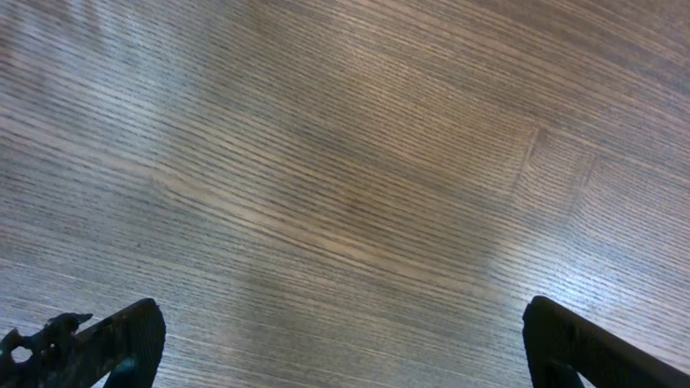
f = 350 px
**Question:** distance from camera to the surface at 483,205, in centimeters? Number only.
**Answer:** 17.9

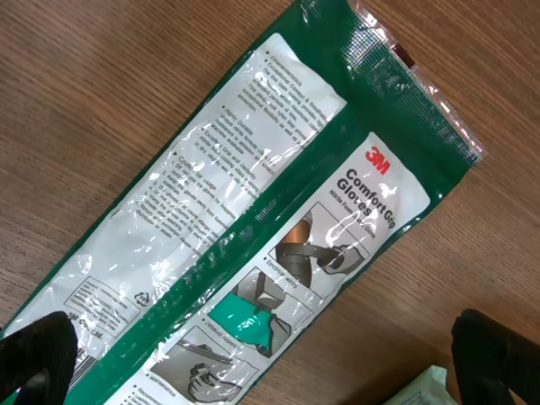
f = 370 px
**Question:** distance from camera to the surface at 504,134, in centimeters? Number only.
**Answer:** 22.5

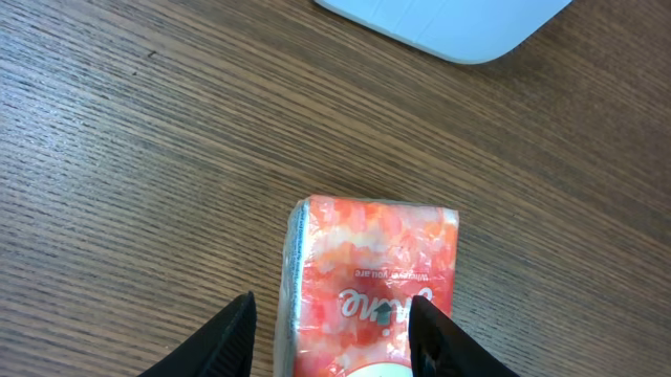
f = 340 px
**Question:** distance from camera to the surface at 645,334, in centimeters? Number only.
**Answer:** 16.2

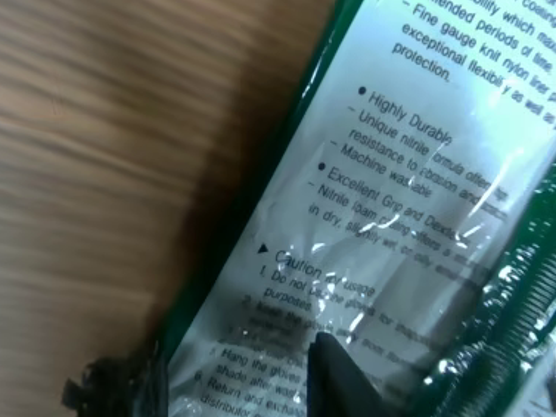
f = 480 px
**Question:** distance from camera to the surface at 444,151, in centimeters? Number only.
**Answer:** 10.5

